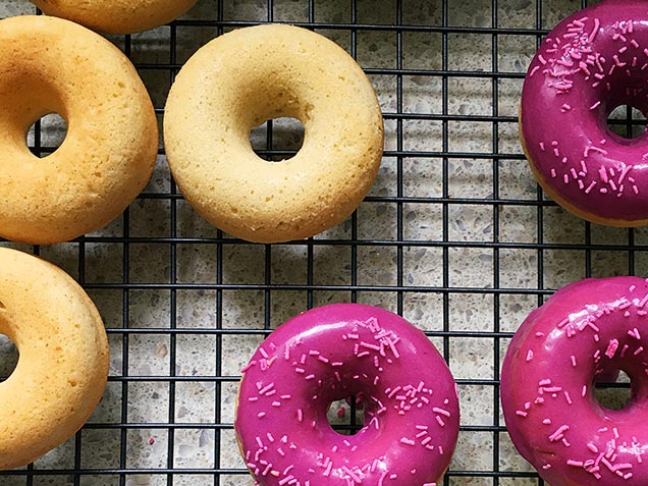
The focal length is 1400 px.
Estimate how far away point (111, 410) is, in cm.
50.6
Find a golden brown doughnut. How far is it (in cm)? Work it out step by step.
Position in the image: (256, 99)
Edge pixels: (180, 70), (364, 197)
Span in the image = sqrt((364 - 180)**2 + (197 - 70)**2) = 224 px
Real span ~ 7.6 cm
Depth = focal length * real span / span in the image = 1400 * 7.6 / 224 = 47.5 cm
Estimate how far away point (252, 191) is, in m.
0.474
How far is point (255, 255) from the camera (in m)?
0.508
